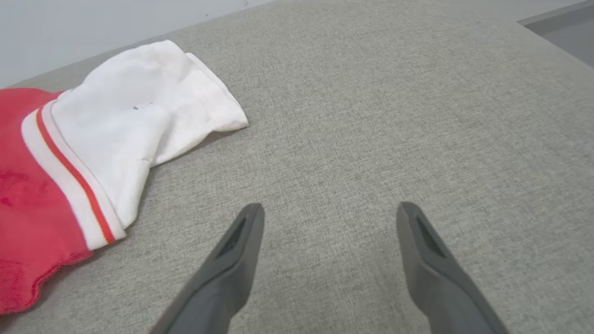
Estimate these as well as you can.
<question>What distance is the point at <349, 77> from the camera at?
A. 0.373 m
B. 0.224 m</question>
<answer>B.</answer>
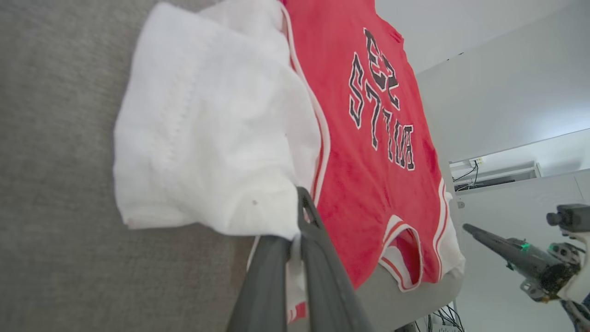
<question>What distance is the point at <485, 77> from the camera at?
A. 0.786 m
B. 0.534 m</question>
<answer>A.</answer>
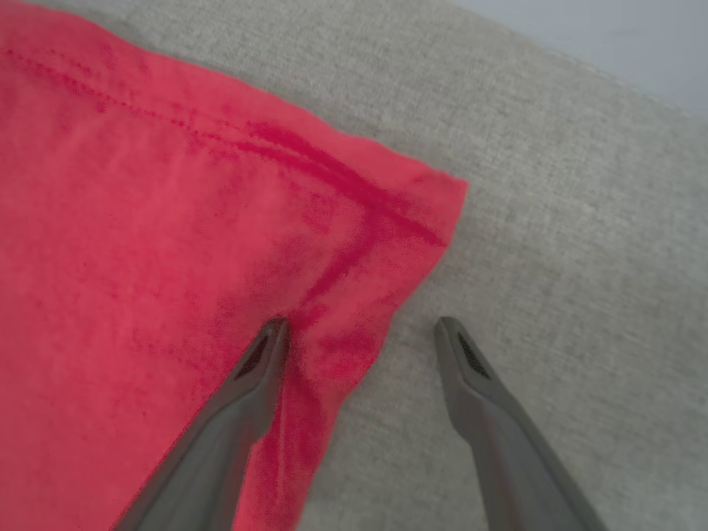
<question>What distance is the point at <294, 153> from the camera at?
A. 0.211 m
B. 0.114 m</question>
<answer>B.</answer>
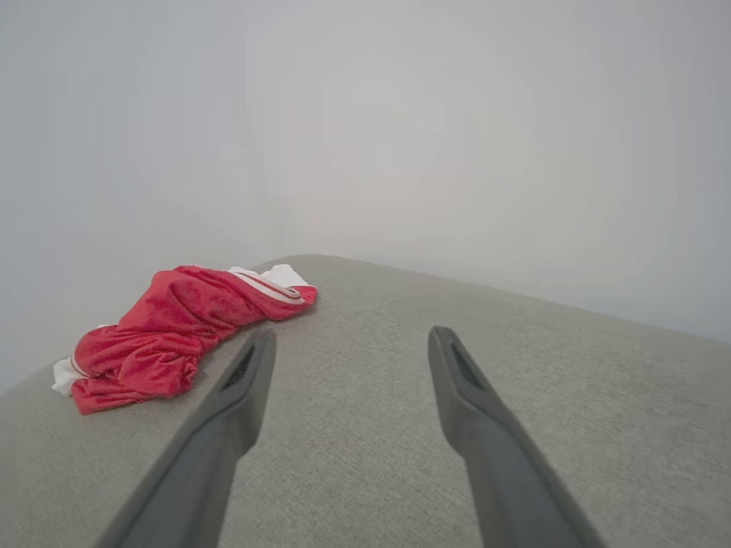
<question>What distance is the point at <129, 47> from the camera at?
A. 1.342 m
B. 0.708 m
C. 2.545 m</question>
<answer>B.</answer>
